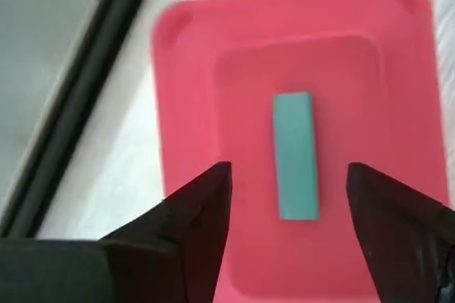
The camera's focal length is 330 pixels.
Prompt: The single teal block @ x=297, y=154 is the goal: which vertical direction on screen gets the pink bin @ x=195, y=89 there?
Response: down

Prompt: in the image, relative to the single teal block @ x=297, y=154, is the pink bin @ x=195, y=89 left or right?
Response: left

Prompt: Based on the image, is the single teal block @ x=297, y=154 less than 0.05 m across? Reply YES or NO.
Response: YES.

